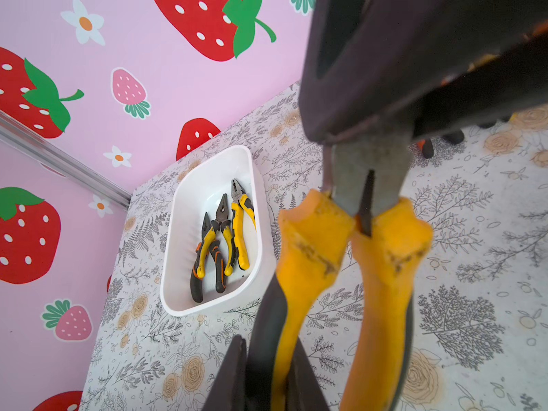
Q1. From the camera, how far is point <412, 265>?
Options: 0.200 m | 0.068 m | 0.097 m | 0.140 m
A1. 0.068 m

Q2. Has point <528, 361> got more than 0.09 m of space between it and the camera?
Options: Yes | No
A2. Yes

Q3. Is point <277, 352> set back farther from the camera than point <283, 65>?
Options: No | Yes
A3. No

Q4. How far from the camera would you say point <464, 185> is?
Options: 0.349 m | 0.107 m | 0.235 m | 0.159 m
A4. 0.235 m

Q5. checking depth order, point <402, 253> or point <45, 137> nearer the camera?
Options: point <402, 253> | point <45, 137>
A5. point <402, 253>

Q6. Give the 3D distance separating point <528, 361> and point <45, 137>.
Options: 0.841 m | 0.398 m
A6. 0.841 m

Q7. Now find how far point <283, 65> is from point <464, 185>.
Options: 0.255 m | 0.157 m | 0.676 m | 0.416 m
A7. 0.416 m

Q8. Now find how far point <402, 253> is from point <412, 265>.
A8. 0.005 m

